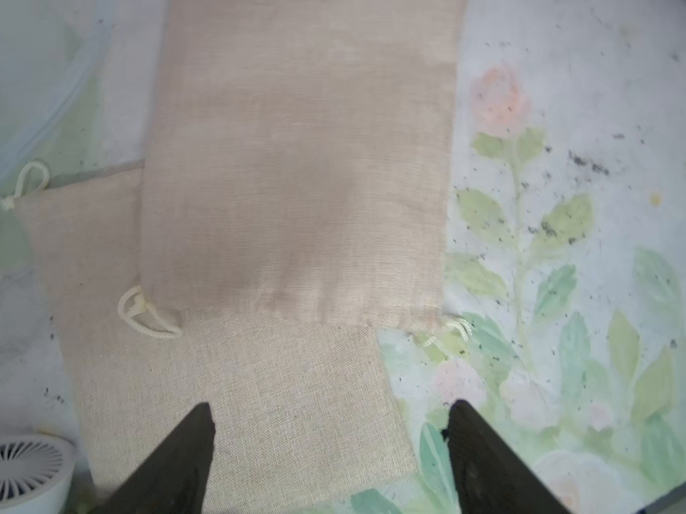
Q1. How far ahead of the fingertips is the beige pouch located at (265, 104), measured along the gripper's pointing direction?
A1. 18.1 centimeters.

Q2. The beige pouch located at (265, 104), left or right of the fingertips, and how much?
A2. 4.9 centimeters left.

Q3. Up-down offset from the TCP line to the beige pouch located at (265, 104), per the wrist camera?
A3. 6.1 centimeters up.

